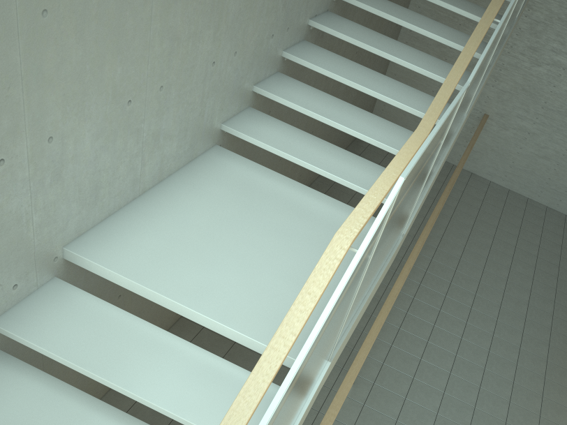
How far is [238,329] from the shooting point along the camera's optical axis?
3085mm

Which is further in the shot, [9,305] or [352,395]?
[352,395]

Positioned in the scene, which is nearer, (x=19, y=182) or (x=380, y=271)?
(x=19, y=182)

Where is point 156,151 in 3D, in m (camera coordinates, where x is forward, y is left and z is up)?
(3.96, 0.78, 0.35)

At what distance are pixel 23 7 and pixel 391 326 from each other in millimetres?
4455

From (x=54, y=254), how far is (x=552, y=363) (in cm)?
529

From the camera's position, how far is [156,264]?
3.39 metres

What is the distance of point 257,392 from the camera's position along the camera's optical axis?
201 centimetres

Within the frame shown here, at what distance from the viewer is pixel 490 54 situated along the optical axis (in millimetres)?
4666

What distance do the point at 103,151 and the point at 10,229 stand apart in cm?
72

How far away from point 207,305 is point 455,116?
1997mm

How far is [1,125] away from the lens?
2.65 meters

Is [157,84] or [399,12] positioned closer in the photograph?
[157,84]

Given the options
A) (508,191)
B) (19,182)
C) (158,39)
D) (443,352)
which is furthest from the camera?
(508,191)

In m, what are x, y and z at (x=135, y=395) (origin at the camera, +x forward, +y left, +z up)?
(2.73, 0.71, -0.84)

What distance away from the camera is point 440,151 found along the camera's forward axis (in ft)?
13.6

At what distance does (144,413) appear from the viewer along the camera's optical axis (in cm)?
437

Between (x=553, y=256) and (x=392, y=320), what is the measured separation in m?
3.45

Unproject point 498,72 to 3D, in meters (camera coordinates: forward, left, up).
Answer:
(9.46, -3.10, 1.91)

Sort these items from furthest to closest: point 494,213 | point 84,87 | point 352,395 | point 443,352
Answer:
point 494,213, point 443,352, point 352,395, point 84,87

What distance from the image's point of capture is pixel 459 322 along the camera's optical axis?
646cm

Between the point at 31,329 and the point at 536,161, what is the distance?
8506 millimetres

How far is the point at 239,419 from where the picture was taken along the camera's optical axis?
193 centimetres
